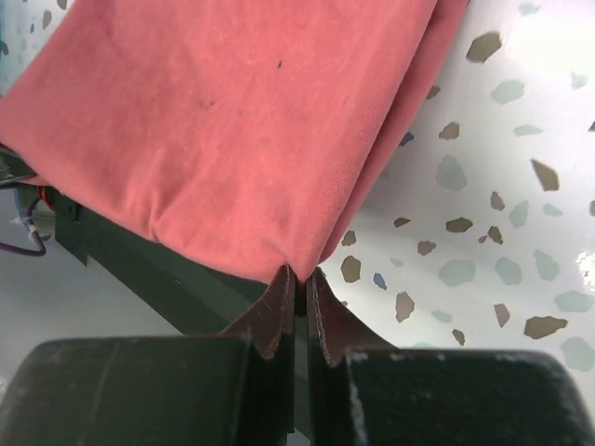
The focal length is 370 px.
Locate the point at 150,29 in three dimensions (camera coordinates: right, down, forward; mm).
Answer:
(-109, -140, 254)

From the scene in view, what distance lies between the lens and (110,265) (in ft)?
1.26

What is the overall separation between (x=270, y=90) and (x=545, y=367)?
8.91 inches

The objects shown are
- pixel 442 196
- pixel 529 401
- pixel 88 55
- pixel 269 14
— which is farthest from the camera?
pixel 88 55

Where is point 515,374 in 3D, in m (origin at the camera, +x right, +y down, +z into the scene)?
(0.018, 0.013, 0.031)

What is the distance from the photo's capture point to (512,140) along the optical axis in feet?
0.59

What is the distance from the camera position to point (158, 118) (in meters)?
0.25

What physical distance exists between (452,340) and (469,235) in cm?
18.4

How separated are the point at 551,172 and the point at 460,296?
0.266 ft

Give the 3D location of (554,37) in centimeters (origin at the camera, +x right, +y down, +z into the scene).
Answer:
(11.3, -8.6, 16.3)

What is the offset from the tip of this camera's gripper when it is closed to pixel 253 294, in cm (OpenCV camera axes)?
(-3.9, 3.3, 13.9)

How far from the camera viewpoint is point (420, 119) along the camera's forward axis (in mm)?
200

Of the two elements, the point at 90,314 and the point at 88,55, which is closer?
the point at 88,55

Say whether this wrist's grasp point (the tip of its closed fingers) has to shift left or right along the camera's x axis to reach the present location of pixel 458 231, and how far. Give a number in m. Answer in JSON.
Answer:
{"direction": "right", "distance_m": 0.087}

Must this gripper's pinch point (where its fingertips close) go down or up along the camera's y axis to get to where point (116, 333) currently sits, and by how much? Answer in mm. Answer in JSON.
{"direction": "down", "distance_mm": 99}

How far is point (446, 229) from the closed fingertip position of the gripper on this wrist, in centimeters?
10.1

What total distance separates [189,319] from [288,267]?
23.0cm

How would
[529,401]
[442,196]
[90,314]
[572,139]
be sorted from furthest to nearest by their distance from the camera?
[90,314] > [442,196] > [572,139] > [529,401]

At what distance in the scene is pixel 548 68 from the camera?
0.547ft

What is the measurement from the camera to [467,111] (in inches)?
7.39

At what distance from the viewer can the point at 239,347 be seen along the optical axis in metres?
0.04

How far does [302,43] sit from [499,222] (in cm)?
15.2

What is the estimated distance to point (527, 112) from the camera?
0.17 meters

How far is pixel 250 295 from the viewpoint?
0.29 m

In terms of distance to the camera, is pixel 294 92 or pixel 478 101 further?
pixel 294 92

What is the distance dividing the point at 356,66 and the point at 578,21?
98 mm

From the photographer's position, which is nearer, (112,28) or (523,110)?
(523,110)
